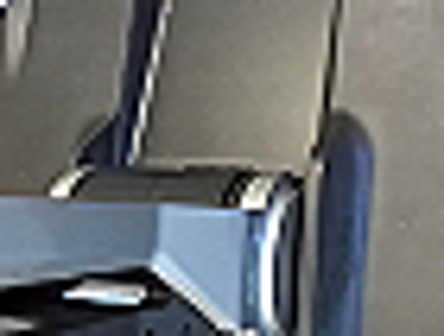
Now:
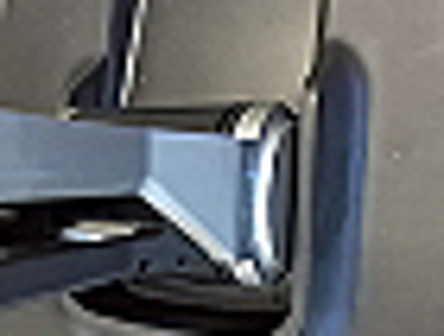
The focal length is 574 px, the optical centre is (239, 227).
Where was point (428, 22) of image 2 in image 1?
[430, 98]
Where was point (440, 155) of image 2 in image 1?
[442, 227]
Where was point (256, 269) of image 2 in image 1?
[258, 335]
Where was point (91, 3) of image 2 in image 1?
[105, 63]
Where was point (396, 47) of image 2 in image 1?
[399, 121]
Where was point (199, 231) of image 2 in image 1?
[204, 301]
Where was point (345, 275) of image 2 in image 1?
out of view
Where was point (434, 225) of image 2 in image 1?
[435, 296]
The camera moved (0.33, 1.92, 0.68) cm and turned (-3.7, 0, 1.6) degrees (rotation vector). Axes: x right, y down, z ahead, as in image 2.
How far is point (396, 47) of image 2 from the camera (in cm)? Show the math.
In image 1: (399, 121)
Lens distortion: small
With the camera's turn undone = (399, 121) rotated by (3.7, 0, -1.6) degrees = (398, 78)
Disparity in y = 78 − 47 = 31 px
Pixels from centre = 78 − 227 = -149 px
Depth = (focal length × move down − pixels from centre × move ahead) ÷ disparity = (574 × 1.92 − (-149) × 0.68) ÷ 31 = (1102.08 − (-101.32)) ÷ 31 = 1203.4 ÷ 31 = 38.8 cm
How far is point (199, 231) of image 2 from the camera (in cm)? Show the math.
In image 1: (204, 301)
Lens distortion: small
With the camera's turn undone = (204, 301) rotated by (3.7, 0, -1.6) degrees = (206, 265)
Disparity in y = 265 − 231 = 34 px
Pixels from centre = 265 − 227 = 38 px
Depth = (focal length × move down − pixels from centre × move ahead) ÷ disparity = (574 × 1.92 − 38 × 0.68) ÷ 34 = (1102.08 − 25.84) ÷ 34 = 1076.24 ÷ 34 = 31.7 cm
